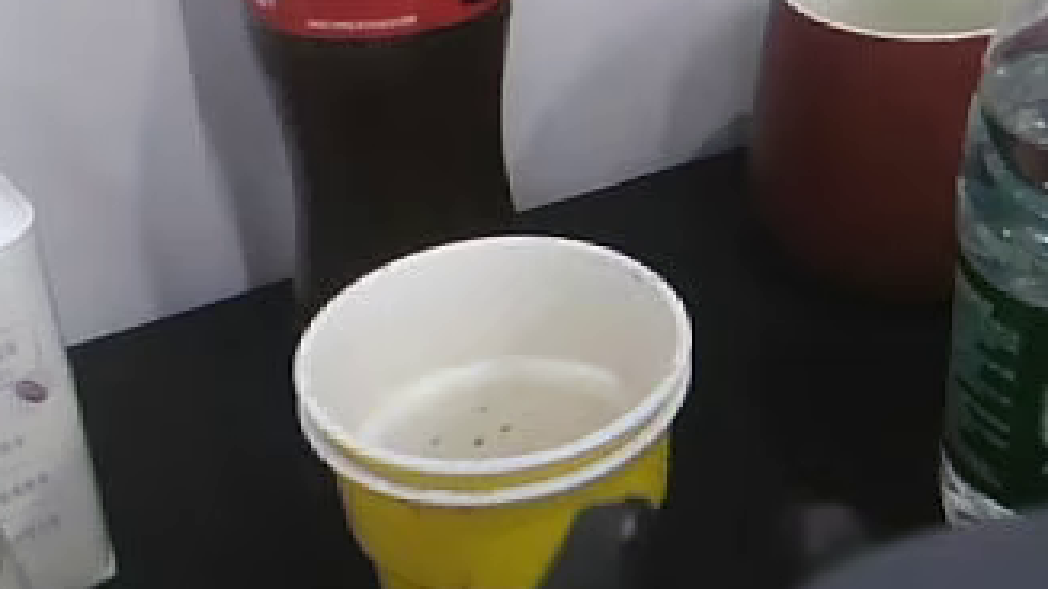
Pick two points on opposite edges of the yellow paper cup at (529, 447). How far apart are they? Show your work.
Physical span ~ 6.0 cm
Edges: (351, 518), (688, 385)
Span in pixels = sqrt((688 - 351)**2 + (518 - 385)**2) = 362 px
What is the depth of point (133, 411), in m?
0.387
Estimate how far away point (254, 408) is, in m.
0.387
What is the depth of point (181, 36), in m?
0.403
